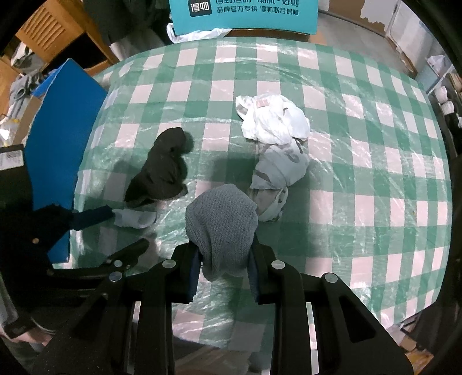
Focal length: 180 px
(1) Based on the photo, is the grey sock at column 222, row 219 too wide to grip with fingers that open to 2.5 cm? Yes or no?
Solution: Yes
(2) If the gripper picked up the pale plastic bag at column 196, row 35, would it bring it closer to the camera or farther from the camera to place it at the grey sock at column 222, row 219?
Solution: Closer
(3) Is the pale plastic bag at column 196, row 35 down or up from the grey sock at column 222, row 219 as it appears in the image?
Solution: Up
